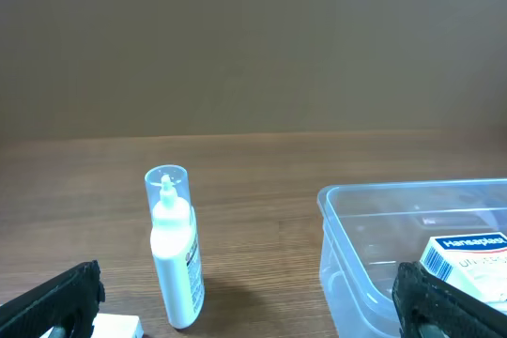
How much does the wrist need to advance for the fingertips to be even with the bottle at x=175, y=253?
A: 5 centimetres
B: 9 centimetres
Answer: B
Check whether the bottle at x=175, y=253 lies right of the TCP.
A: No
B: Yes
Answer: A
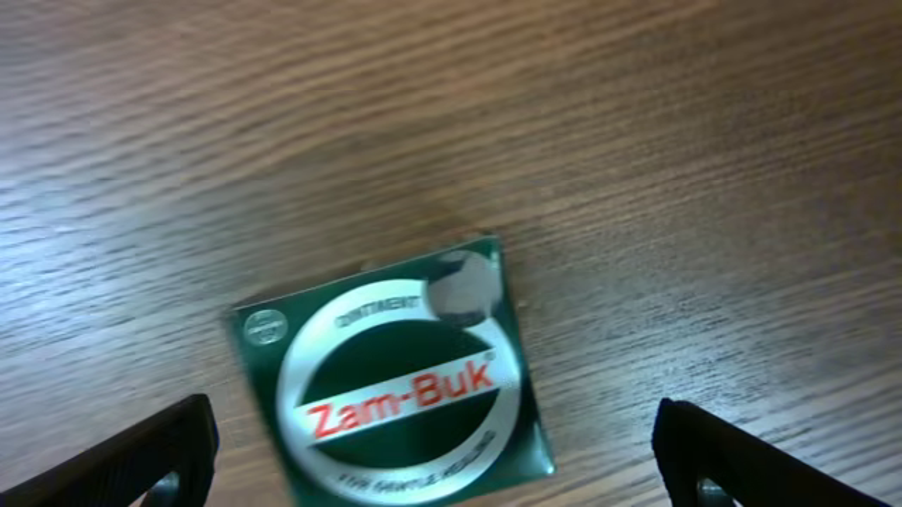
Check whether the green Zam-Buk box at x=388, y=375 lies right of the TCP.
A: No
B: Yes
Answer: A
